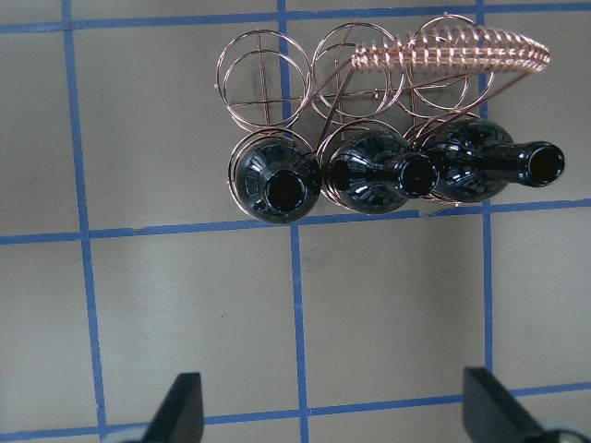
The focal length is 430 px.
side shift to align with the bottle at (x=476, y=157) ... 125 mm right
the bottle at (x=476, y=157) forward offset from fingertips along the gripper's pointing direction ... 176 mm
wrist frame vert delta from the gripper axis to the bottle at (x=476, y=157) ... 92 mm up
